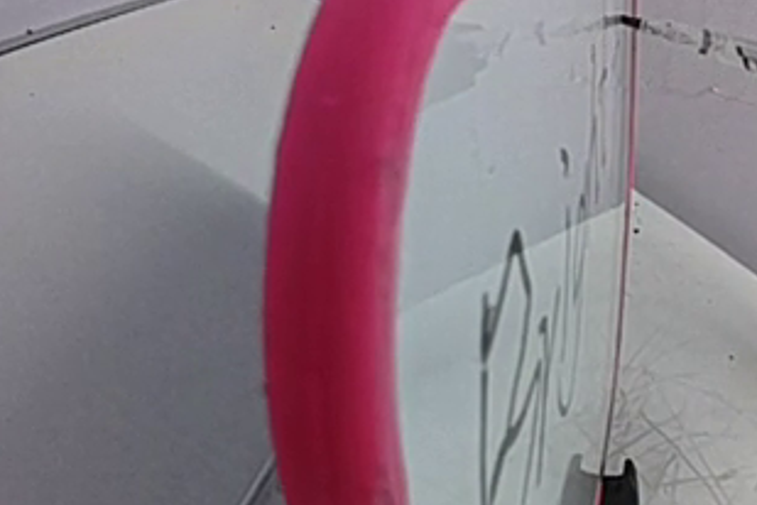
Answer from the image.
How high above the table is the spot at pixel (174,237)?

0.000 m

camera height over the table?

0.282 m

